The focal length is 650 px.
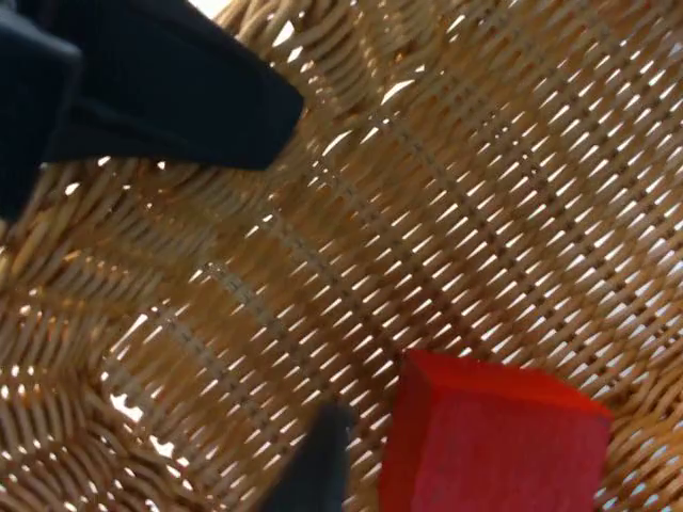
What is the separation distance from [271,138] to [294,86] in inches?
0.53

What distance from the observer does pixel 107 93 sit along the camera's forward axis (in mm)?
131

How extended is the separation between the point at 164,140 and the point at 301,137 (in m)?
0.048

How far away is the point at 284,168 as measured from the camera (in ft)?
0.605

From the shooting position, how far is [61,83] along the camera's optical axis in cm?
8.2

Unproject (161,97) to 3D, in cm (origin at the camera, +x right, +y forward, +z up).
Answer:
(-3.8, 13.8, 3.7)

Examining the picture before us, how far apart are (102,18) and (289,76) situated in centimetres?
5.0

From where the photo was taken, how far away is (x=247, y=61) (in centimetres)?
14.7

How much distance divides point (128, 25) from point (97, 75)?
11mm

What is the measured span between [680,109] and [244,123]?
0.463ft

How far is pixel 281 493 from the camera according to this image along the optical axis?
0.086m

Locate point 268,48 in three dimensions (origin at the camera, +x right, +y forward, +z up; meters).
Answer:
(-0.017, 0.154, 0.053)

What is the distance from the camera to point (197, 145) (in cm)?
14.8

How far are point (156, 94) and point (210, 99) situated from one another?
13 mm

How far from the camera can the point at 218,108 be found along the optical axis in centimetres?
14.7

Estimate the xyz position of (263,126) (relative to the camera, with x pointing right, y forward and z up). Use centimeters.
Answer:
(-1.9, 15.8, 3.6)

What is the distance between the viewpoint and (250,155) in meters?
0.159

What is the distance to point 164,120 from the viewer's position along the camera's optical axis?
0.140 m
